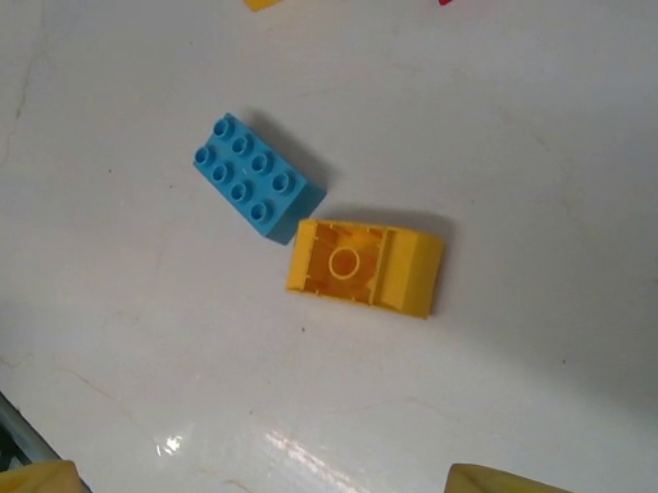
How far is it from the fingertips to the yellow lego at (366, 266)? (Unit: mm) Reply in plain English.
The gap between the jaw tips and the yellow lego at (366, 266) is about 121mm.
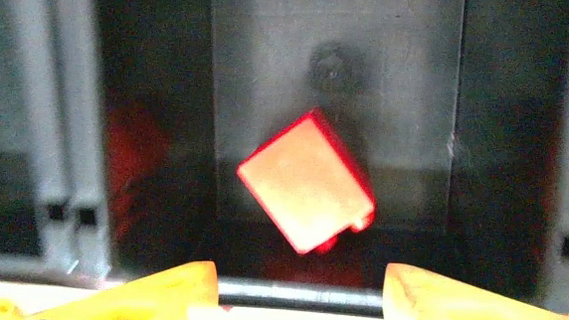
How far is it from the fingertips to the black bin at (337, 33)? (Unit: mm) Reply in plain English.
The gap between the jaw tips and the black bin is about 97mm.
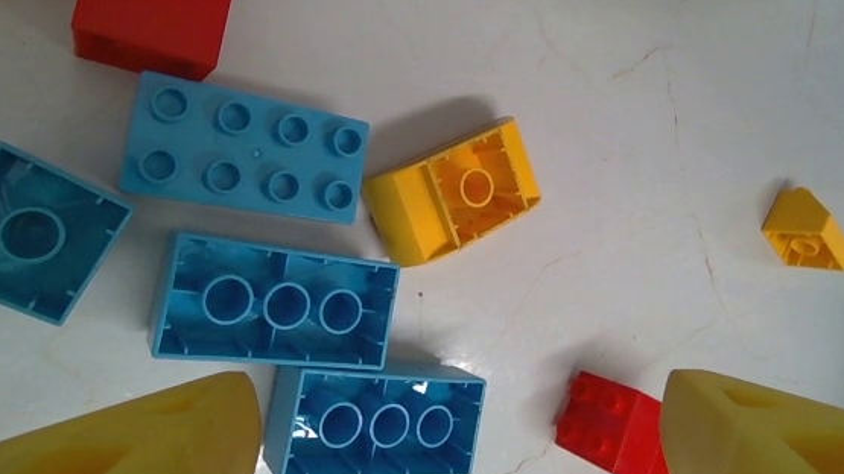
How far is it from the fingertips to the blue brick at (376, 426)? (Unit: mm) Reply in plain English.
The gap between the jaw tips and the blue brick at (376, 426) is about 99mm.
